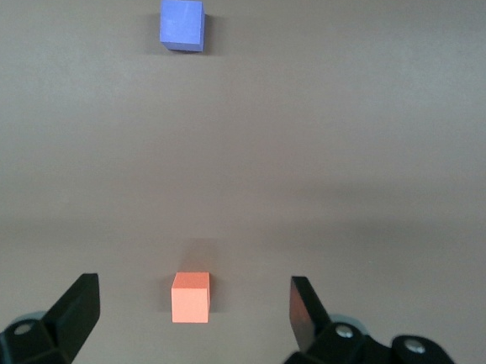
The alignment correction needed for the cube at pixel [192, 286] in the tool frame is 3.2 cm left and 19.6 cm down.
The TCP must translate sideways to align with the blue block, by 4.0 cm left.
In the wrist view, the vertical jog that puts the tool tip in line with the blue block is 23.9 cm up.
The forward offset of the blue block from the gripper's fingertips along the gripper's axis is 34.0 cm.
